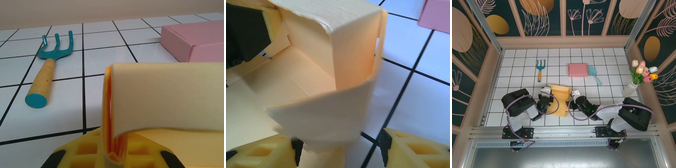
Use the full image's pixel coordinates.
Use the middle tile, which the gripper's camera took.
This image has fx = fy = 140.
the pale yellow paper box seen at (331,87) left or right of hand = left
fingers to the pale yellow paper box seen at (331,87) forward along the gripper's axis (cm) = 8
